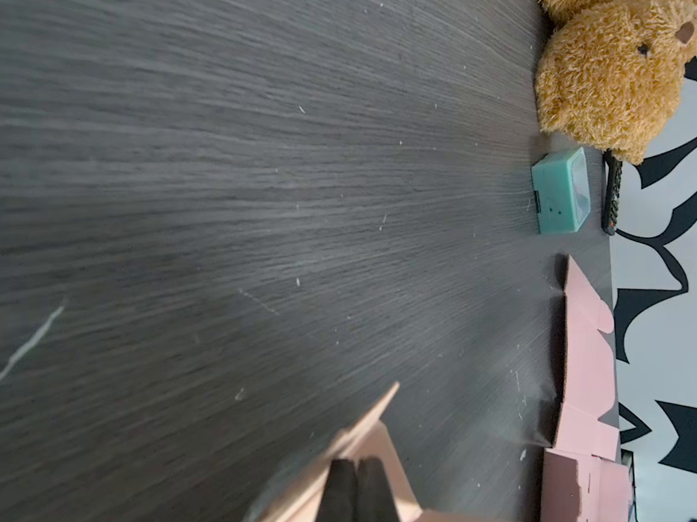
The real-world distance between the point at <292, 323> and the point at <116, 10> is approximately 10.6 cm.
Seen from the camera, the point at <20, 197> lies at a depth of 9.5 cm.
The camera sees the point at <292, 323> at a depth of 15.4 cm.
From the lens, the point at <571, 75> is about 34.2 cm away.
